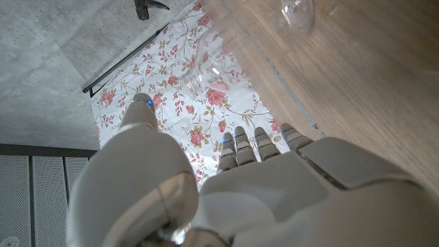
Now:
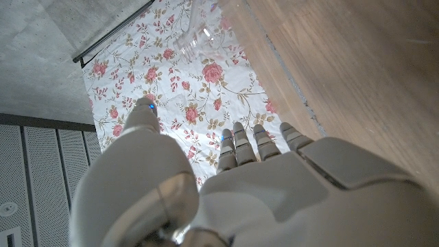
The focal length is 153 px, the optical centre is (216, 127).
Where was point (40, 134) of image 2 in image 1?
[48, 163]
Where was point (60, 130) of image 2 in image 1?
[66, 158]
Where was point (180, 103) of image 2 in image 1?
[185, 126]
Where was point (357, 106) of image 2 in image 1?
[374, 131]
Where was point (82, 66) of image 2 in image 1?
[91, 95]
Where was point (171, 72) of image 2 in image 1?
[175, 97]
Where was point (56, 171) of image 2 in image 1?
[61, 200]
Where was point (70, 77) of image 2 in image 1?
[79, 106]
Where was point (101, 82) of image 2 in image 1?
[109, 110]
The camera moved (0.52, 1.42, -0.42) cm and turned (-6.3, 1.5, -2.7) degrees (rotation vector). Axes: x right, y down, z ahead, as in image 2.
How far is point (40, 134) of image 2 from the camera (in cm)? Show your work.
Match in image 1: (48, 163)
Lens distortion: small
Corrected for the turn = (48, 163) rotated by (6.3, -1.5, 2.7) degrees = (41, 138)
Disparity in y = 138 - 134 = 4 px, too small to triangulate
Depth by eye ≈ 118.5 cm
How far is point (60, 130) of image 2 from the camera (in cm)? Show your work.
Match in image 1: (66, 158)
Lens distortion: small
Corrected for the turn = (66, 158) rotated by (6.3, -1.5, 2.7) degrees = (59, 134)
Disparity in y = 134 - 130 = 4 px, too small to triangulate
Depth by eye ≈ 130.5 cm
